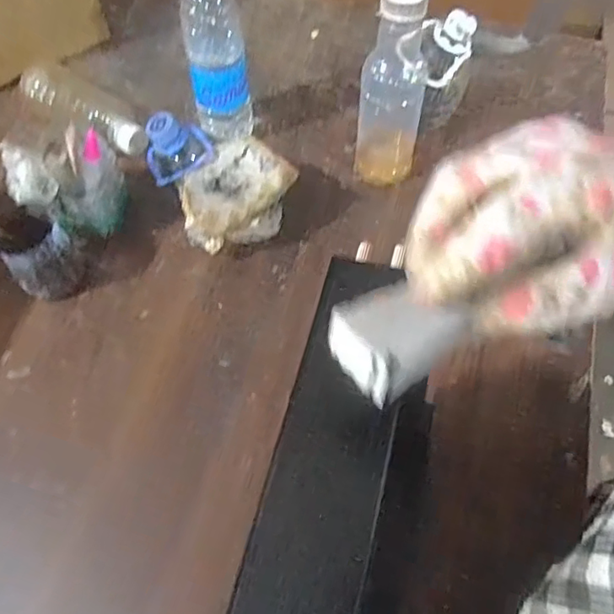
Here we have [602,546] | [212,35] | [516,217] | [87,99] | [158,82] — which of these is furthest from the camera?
[158,82]

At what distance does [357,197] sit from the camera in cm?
62.9

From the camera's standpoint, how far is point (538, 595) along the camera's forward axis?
0.911 ft

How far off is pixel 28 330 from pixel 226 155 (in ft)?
0.847

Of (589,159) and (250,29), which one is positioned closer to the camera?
(589,159)

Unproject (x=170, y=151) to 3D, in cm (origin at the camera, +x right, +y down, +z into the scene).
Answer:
(-13.9, -15.9, 57.4)

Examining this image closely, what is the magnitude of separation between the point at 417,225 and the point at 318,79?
0.573 m

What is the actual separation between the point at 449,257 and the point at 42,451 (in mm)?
421

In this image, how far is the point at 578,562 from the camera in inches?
10.28

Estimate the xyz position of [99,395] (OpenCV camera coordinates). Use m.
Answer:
(-0.189, 0.081, 0.514)

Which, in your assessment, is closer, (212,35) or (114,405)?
(114,405)

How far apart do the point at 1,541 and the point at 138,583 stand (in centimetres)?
11.6

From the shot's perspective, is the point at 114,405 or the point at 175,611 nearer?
the point at 175,611

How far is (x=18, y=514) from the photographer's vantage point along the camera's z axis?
45.9 cm

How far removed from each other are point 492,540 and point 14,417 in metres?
0.423

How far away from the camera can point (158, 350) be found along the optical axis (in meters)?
0.537

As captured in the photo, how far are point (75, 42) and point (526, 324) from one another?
782mm

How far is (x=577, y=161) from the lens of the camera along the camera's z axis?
0.207m

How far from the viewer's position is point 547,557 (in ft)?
1.460

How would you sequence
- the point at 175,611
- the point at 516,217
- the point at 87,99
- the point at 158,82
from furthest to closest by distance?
the point at 158,82
the point at 87,99
the point at 175,611
the point at 516,217

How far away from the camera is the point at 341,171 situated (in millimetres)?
647

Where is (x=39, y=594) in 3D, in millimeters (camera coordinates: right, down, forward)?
(-206, 221, 432)

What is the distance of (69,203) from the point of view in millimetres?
543
